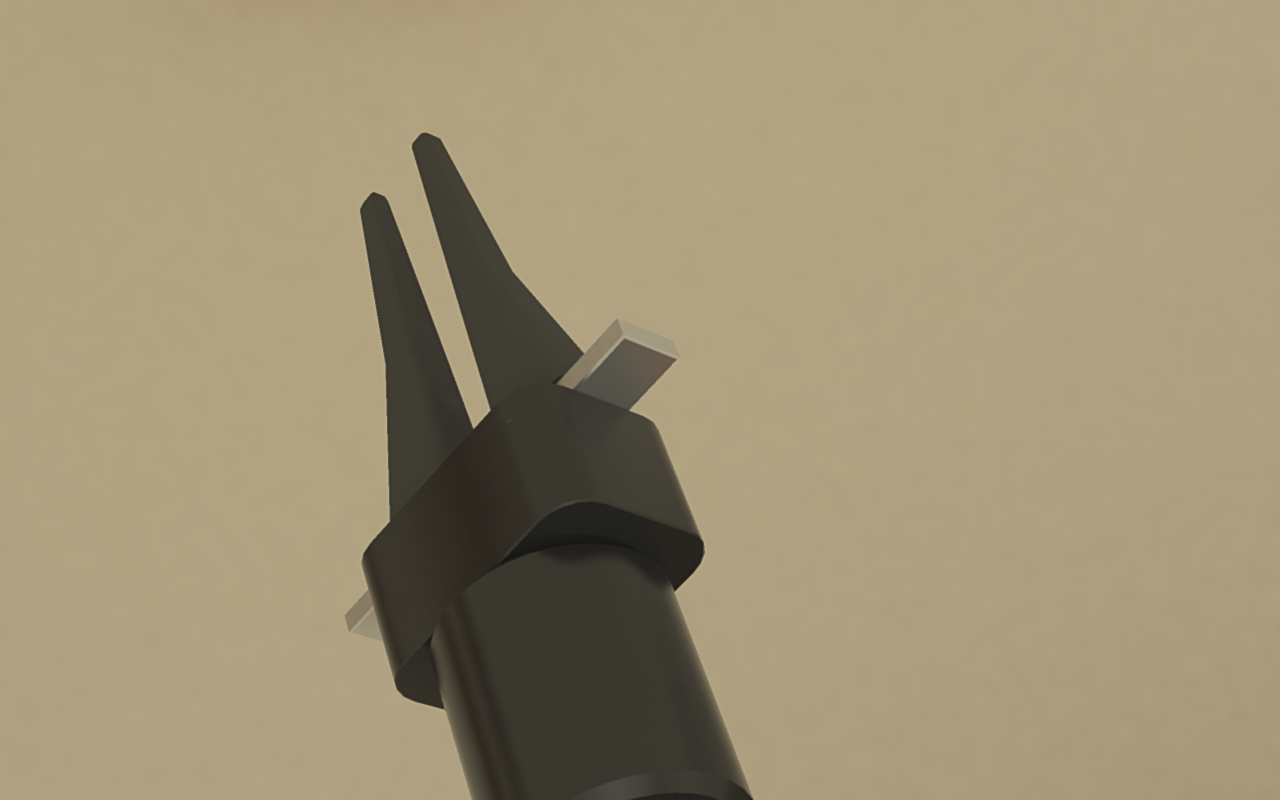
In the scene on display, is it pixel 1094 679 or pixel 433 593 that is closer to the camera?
pixel 433 593

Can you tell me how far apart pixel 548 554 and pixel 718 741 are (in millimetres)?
53

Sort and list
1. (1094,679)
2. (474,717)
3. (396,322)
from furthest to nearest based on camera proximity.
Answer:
(1094,679)
(396,322)
(474,717)

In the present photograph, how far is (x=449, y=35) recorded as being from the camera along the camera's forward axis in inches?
74.20

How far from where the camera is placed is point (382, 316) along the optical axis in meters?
0.630

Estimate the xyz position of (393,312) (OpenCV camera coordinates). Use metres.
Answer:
(-0.059, -0.021, 0.626)

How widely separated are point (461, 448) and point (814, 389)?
1.205m

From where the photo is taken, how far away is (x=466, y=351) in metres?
1.726

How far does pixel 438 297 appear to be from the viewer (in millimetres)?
1748

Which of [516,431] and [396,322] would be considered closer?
[516,431]

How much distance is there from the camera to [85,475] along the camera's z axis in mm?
1625

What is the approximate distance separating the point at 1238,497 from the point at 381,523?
1.890 feet

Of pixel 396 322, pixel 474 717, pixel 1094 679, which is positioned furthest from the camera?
pixel 1094 679

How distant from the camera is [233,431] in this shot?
1661mm

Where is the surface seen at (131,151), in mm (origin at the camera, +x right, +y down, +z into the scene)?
(-344, -168, 1777)

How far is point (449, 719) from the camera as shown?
1.763 feet

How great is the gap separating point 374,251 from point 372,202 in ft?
0.052

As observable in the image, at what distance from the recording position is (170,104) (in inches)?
71.10

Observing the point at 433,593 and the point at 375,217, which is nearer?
the point at 433,593

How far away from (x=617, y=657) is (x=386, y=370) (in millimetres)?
131

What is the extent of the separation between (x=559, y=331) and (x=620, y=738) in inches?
4.64

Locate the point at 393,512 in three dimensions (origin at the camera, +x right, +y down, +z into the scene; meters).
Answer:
(-0.056, 0.026, 0.597)

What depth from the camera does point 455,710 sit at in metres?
0.531
